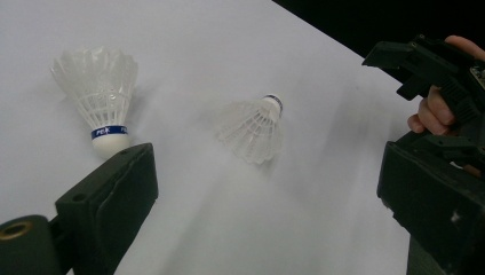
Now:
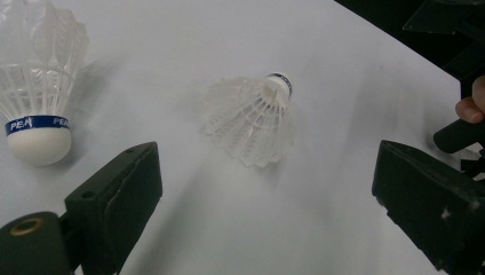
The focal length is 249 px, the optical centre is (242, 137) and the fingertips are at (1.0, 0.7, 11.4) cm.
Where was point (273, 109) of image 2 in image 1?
[268, 122]
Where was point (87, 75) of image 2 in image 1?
[133, 95]
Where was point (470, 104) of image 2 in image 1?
[416, 119]
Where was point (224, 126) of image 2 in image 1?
[232, 134]
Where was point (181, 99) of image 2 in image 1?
[200, 113]
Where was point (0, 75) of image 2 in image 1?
[92, 99]
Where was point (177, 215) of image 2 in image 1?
[195, 205]
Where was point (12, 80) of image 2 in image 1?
[98, 103]
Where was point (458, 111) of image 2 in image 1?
[409, 124]
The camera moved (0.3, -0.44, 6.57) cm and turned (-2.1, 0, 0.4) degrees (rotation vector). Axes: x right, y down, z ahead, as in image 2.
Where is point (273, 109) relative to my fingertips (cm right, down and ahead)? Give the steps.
Match in image 1: (268, 122)
Lens distortion: small
With the camera's turn undone = (268, 122) rotated by (2.1, 0, -0.4) degrees = (268, 113)
Shift in x = 268 − 273 = -5 px, too small to triangulate
Depth by eye ≈ 20.5 cm
Right of the camera = (x − centre x) × depth ÷ focal length = (273 − 242) × 20.5 ÷ 249 = 2.6 cm
Down from the camera = (y − centre y) × depth ÷ focal length = (109 − 137) × 20.5 ÷ 249 = -2.3 cm
Offset = (right, down, depth) − fingertips = (2.6, -2.3, 20.5) − (1.0, 0.7, 11.4) = (1.6, -3.0, 9.1) cm
Is that point where the fingertips would close? no
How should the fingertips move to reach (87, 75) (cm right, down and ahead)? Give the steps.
Match in image 1: (133, 95)
Lens distortion: small
With the camera's turn undone = (133, 95) rotated by (2.1, 0, -0.4) degrees = (132, 86)
Shift in x = 132 − 87 = 45 px
Pixels from centre = 132 − 242 = -110 px
Depth = (focal length × move right − pixels from centre × move ahead) ÷ shift = (249 × 0.3 − (-110) × 6.57) ÷ 45 = (74.7 − (-722.7)) ÷ 45 = 797.4 ÷ 45 = 17.7 cm
Right of the camera ≈ -11.2 cm
Down from the camera ≈ -4.5 cm
Offset = (right, down, depth) − fingertips = (-11.2, -4.5, 17.7) − (1.0, 0.7, 11.4) = (-12.2, -5.2, 6.3) cm
Is that point where the fingertips would close? no
